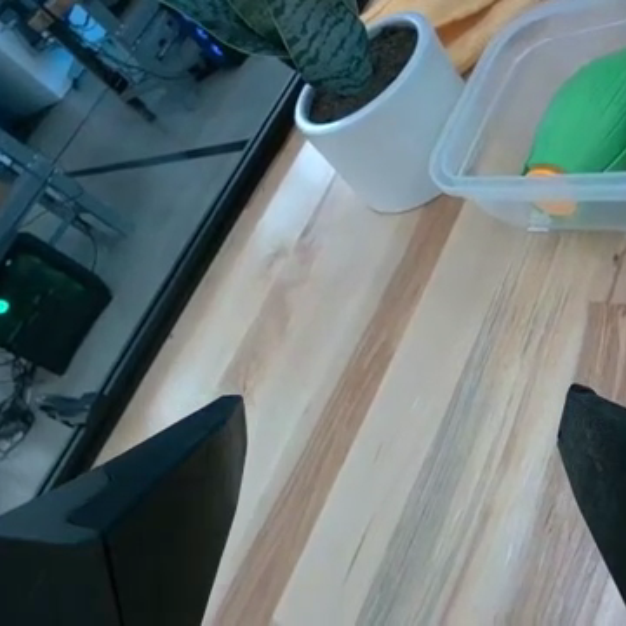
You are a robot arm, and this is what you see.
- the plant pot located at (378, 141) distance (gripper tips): 23 cm
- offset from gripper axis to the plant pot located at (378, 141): right 1 cm, up 4 cm
